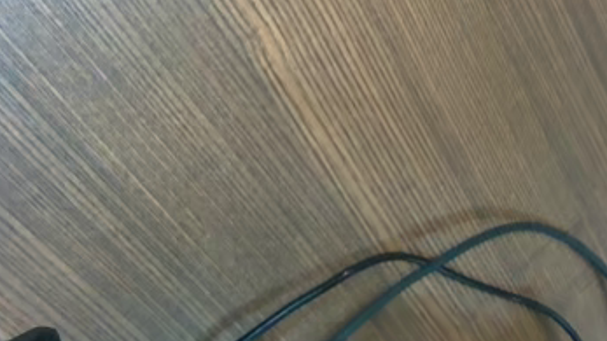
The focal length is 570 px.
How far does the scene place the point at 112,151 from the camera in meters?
0.195

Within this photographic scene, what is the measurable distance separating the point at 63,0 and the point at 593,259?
0.270 meters

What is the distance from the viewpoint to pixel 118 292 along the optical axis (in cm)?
20.4

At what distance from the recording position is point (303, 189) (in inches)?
8.74

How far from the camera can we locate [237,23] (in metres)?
0.202

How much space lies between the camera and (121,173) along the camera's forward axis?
0.647ft

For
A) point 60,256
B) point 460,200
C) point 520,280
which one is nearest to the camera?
point 60,256

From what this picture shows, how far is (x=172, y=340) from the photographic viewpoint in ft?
0.700

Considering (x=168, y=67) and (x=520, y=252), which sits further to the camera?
(x=520, y=252)

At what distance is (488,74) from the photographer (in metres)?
0.244

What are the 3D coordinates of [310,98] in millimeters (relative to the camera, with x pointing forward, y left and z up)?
(217, -3, 27)

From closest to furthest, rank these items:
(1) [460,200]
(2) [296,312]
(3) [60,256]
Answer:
(3) [60,256]
(2) [296,312]
(1) [460,200]

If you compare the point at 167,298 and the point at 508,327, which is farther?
the point at 508,327

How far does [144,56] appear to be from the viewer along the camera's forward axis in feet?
0.635

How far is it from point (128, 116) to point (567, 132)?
0.200m

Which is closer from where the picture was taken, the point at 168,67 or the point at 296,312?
the point at 168,67

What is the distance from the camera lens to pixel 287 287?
0.226 meters

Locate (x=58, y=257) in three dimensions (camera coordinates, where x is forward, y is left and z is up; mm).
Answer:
(195, 81, -29)

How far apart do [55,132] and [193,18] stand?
58mm

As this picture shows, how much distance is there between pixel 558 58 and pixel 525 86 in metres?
0.023

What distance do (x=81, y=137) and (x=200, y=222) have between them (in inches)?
1.96

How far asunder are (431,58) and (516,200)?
0.082 metres

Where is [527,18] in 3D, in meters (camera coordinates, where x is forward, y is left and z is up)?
(0.247, -0.101, 0.068)
